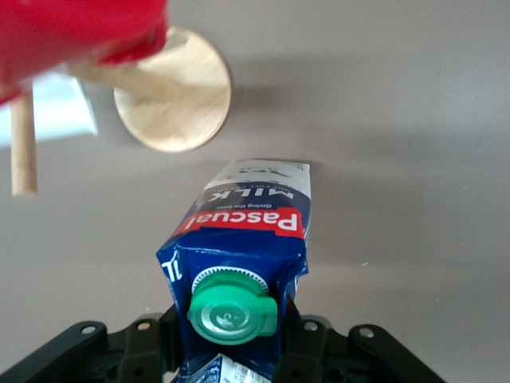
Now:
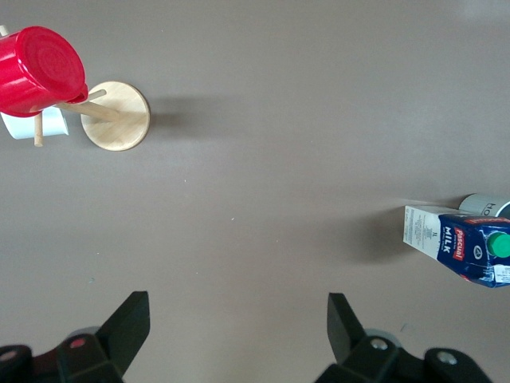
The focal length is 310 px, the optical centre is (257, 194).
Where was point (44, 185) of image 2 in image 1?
[61, 205]
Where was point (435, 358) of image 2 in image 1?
on the gripper
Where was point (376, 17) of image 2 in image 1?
out of view
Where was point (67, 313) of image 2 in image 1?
out of view
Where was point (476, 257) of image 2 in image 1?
out of view
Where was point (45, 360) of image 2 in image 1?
on the gripper
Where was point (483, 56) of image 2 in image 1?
out of view
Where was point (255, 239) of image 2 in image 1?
[398, 295]
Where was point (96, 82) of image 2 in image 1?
hidden
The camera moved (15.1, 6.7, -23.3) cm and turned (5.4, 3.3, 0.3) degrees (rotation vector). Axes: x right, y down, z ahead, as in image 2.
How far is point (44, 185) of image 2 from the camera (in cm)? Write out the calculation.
Match in image 1: (61, 205)
Lens distortion: small
With the camera's turn undone = (61, 205) rotated by (-5.4, -3.3, -0.3) degrees = (33, 237)
Shift in y = 237 − 185 = 52 px
Pixels from centre = 237 − 194 = 43 px
Depth = (focal length × move down − pixels from centre × move ahead) / shift = (310 × 6.7 − 43 × (-23.3)) / 52 = (2077 − (-1001.9)) / 52 = 3078.9 / 52 = 59.2 cm
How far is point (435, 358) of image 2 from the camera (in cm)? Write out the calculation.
Match in image 1: it moves with the camera, so can't triangulate
Estimated depth ≈ 9.6 cm
